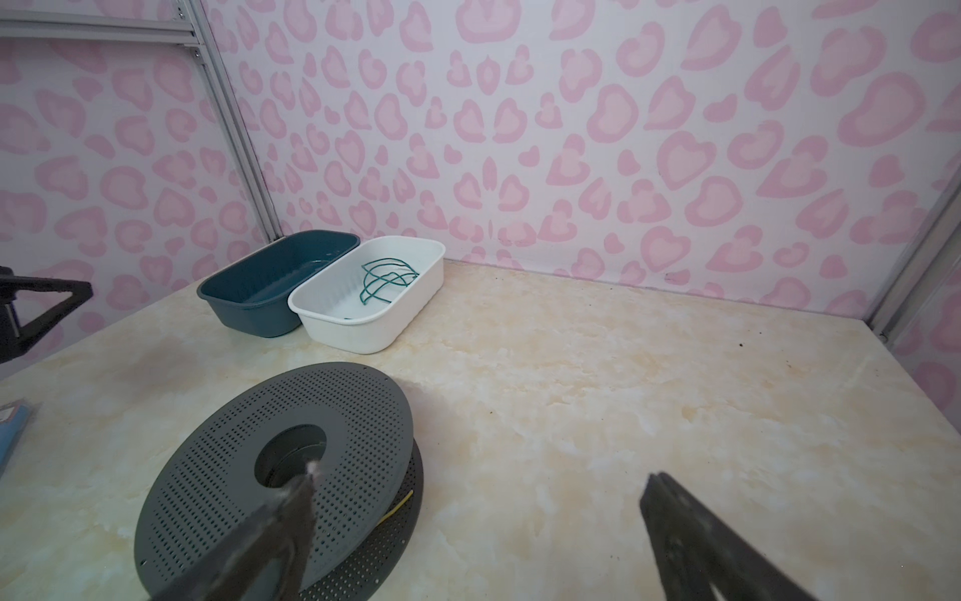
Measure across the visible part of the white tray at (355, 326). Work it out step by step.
Physical size ≈ 25.0 cm
Edge pixels: (311, 337), (444, 247)
Size in the image = √((444 - 311)² + (337 - 247)²) = 161 px
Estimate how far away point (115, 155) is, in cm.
60.2
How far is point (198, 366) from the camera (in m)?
0.466
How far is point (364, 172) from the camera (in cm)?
70.6
